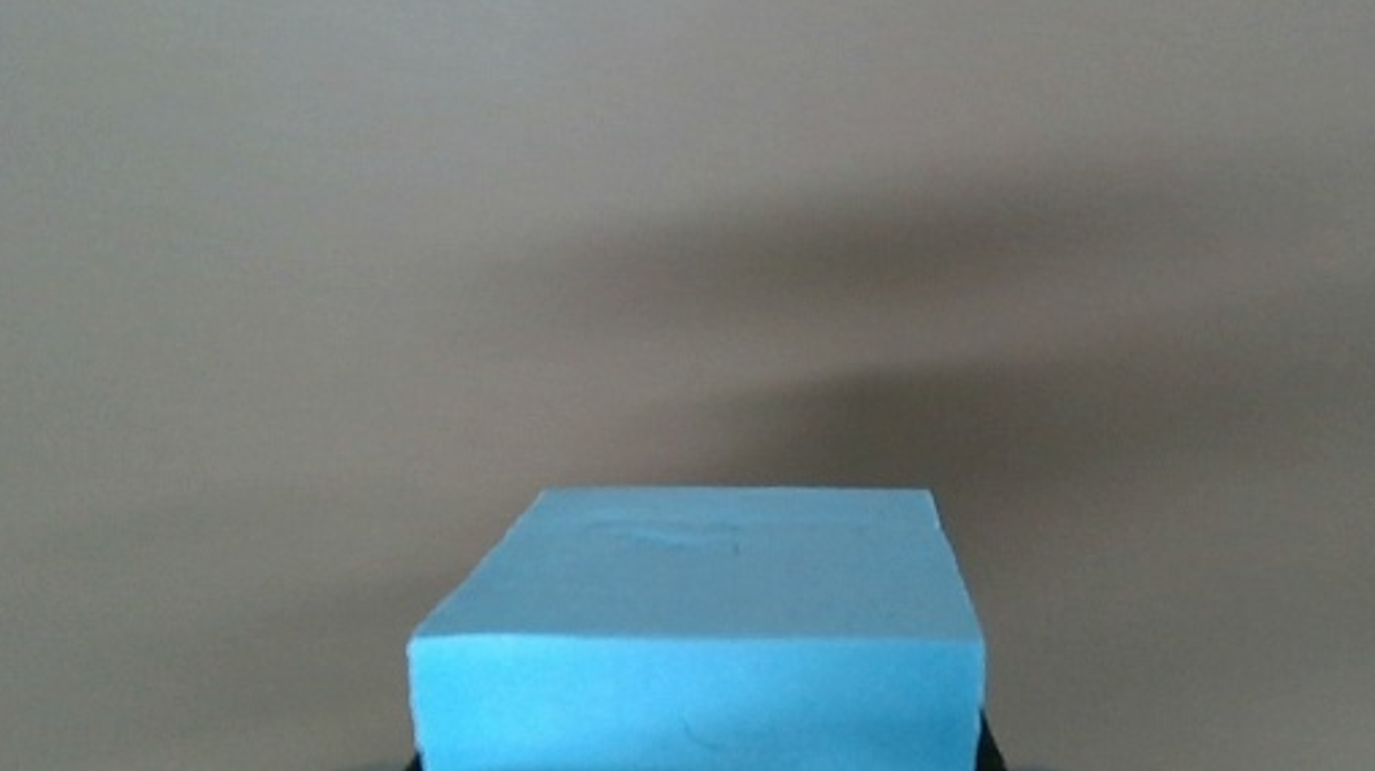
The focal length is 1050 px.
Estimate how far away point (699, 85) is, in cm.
29.6
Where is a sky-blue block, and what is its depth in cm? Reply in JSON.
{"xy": [694, 702], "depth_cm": 11.2}
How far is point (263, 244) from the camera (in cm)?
29.8
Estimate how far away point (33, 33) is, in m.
0.28
